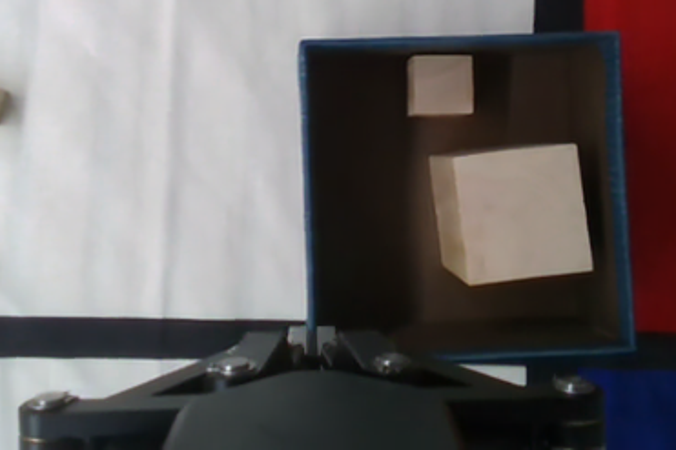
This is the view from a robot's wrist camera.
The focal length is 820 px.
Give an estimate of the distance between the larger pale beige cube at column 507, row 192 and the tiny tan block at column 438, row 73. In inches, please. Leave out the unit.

2.8

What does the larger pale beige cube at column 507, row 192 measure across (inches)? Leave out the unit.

2.8

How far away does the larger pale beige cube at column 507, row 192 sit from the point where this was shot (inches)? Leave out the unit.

14.9

